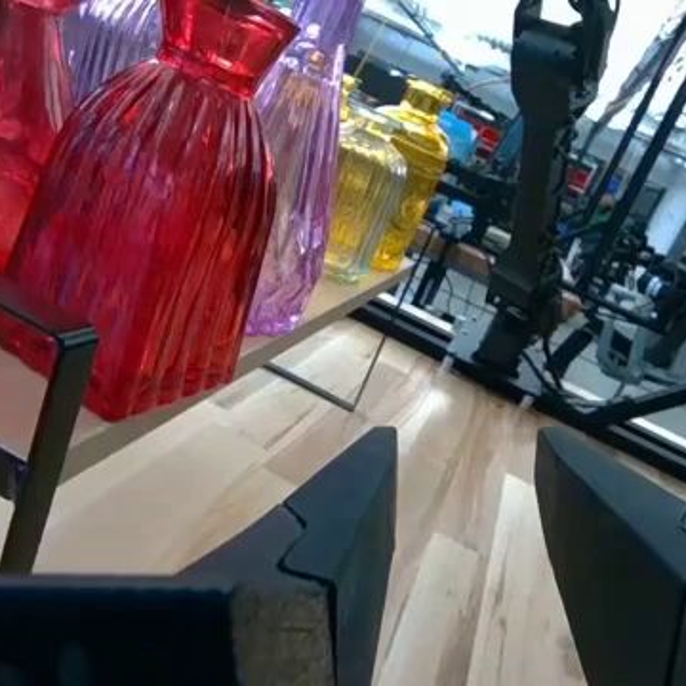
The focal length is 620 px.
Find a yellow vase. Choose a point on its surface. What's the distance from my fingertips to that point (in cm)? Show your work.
Where the fingertips would meet: at (476, 456), depth: about 11.0 cm
Yellow vase: at (422, 141), depth: about 39.3 cm
Ahead = object depth - fingertip depth = 39.3 - 11.0 = 28.3 cm
Right of the fingertips: about -0.8 cm
Down from the fingertips: about -15.0 cm
Total distance = sqrt(ahead^2 + right^2 + down^2) = sqrt(28.3^2 + (-0.8)^2 + (-15.0)^2) = 32.0 cm
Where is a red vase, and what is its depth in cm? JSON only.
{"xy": [138, 250], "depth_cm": 15.7}
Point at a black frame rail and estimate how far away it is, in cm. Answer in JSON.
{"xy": [23, 479], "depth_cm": 13.6}
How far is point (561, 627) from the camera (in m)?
0.400
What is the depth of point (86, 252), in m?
0.158
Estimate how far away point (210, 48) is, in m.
0.154
